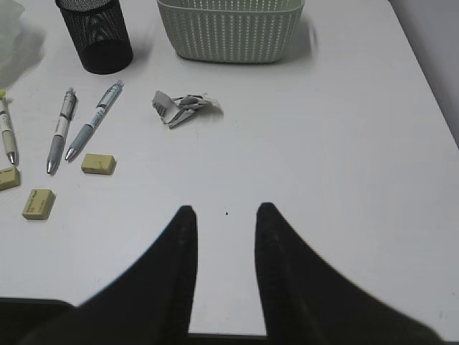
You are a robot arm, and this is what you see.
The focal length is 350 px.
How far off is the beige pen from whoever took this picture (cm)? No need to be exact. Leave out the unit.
45
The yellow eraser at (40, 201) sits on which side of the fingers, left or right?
left
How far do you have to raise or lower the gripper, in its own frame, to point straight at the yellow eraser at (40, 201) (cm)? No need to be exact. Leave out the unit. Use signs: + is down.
12
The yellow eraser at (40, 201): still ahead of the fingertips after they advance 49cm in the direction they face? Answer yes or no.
No
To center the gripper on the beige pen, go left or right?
left
